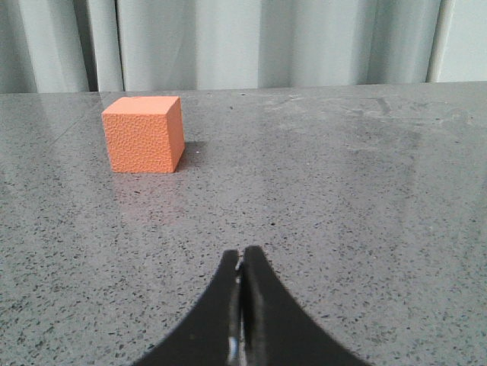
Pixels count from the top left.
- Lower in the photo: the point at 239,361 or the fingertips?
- the point at 239,361
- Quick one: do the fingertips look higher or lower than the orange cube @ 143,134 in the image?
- lower
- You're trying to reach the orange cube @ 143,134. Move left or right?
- left
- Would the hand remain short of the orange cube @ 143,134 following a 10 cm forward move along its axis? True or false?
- true
